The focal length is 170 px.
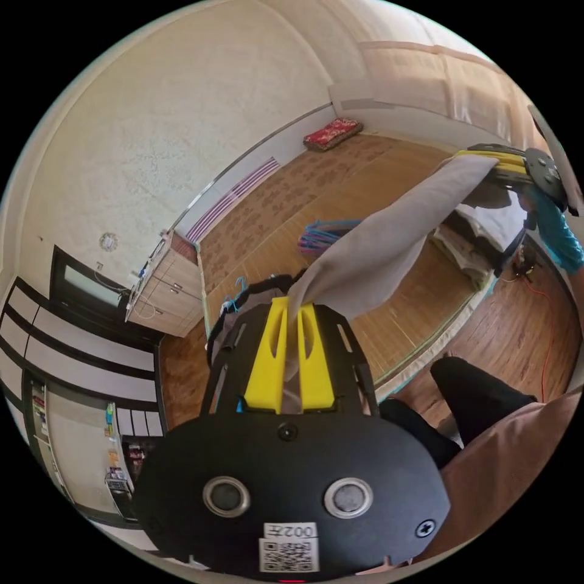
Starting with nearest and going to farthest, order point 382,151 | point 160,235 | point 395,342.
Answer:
point 395,342
point 382,151
point 160,235

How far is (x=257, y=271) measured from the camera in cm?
112.0

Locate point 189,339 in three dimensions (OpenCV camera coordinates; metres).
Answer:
(-1.651, 0.684, 2.341)

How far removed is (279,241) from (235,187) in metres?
1.266

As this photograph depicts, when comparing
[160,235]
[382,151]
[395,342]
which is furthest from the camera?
[160,235]

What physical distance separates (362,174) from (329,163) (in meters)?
0.474

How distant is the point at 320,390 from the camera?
0.063 metres

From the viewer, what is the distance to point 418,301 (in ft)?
1.865

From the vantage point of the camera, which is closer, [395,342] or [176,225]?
[395,342]

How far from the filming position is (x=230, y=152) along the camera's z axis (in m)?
1.452

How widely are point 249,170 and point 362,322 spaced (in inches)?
81.41

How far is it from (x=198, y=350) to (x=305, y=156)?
2.858 m

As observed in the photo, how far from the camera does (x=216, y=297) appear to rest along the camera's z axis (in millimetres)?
1251

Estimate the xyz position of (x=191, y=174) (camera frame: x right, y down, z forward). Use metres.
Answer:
(-1.155, -1.355, 1.429)

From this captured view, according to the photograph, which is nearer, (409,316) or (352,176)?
(409,316)

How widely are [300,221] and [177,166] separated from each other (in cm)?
160.0

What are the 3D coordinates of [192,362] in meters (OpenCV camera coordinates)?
(-1.465, 0.955, 2.091)

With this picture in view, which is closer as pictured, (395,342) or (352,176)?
(395,342)

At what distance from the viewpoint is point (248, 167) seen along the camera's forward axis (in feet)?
5.420

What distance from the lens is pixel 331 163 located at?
129.0 centimetres

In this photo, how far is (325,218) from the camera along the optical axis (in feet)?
3.312

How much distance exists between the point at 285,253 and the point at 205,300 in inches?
31.23

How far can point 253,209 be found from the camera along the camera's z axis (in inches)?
61.36
